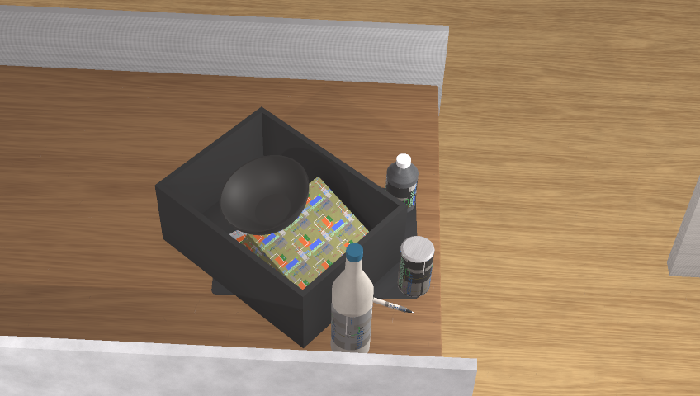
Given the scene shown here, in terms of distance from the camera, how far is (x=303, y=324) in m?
2.204

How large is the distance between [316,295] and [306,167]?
1.194 feet

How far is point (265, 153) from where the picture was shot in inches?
99.69

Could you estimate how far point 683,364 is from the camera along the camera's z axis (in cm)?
305.3

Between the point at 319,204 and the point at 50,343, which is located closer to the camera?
the point at 50,343

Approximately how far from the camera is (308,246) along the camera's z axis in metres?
2.326

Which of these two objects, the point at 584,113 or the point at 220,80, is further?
the point at 584,113

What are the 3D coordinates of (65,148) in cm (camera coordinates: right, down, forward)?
(-63.1, -11.1, 259.4)

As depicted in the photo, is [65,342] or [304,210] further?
[304,210]

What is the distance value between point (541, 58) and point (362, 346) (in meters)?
1.846

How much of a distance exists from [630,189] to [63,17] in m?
1.723

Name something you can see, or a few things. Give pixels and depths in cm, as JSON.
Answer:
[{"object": "pen", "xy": [391, 305], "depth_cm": 232.6}, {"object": "bottle", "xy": [403, 180], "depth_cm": 241.9}]

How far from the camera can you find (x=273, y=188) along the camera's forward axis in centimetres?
234.8

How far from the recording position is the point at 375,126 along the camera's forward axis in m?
2.661

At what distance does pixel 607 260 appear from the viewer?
10.731ft

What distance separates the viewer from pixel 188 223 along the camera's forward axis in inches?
90.51

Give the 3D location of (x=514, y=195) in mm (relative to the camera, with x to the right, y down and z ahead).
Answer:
(482, -8, 3420)

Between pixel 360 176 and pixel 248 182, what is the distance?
0.741 ft
